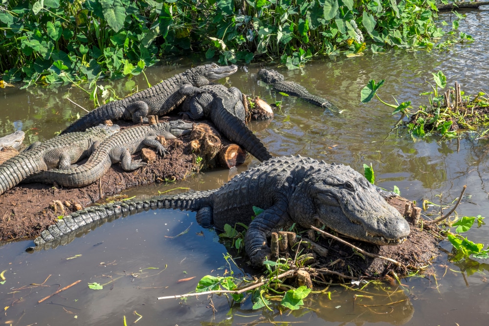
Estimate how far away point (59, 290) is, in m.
3.871
